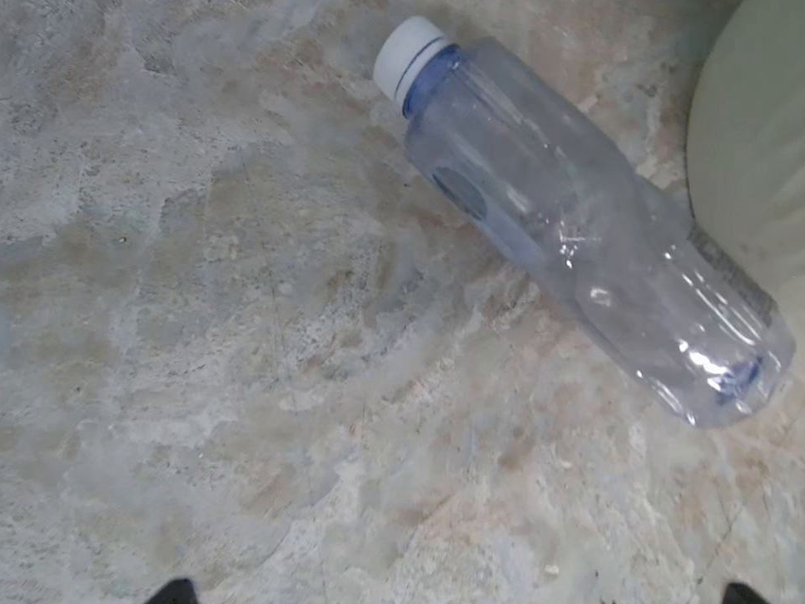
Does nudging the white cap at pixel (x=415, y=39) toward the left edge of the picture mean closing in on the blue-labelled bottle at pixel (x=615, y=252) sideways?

no

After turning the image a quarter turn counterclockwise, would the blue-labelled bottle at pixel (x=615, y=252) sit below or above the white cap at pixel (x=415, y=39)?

above

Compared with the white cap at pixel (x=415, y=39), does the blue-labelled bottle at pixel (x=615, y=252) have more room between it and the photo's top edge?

yes

